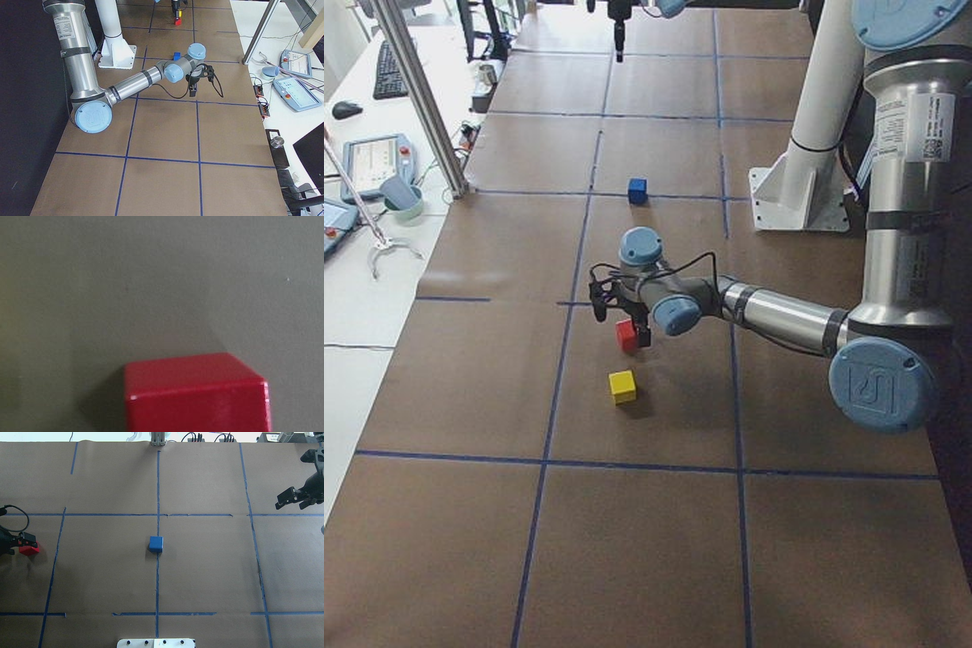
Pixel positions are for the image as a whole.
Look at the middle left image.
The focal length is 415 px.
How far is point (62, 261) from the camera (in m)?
0.186
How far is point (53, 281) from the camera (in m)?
0.186
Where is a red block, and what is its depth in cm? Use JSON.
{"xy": [200, 415], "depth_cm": 14.2}
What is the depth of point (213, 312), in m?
0.194
